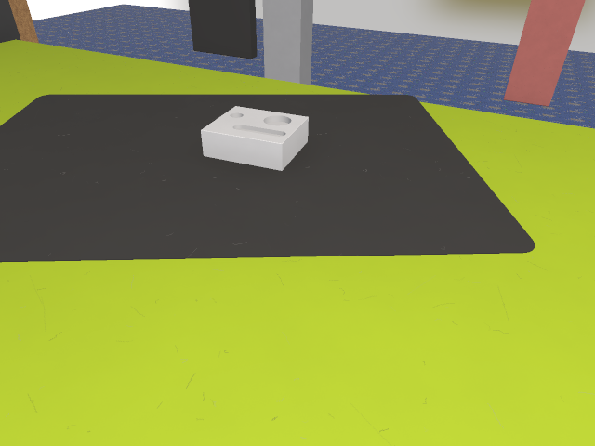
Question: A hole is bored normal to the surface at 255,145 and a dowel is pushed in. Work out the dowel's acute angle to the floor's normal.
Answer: 90°

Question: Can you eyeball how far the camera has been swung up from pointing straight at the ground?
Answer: 56°

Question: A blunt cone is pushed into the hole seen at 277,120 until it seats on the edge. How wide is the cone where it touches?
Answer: 0.032 m

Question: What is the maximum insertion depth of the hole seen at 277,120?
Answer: 0.007 m

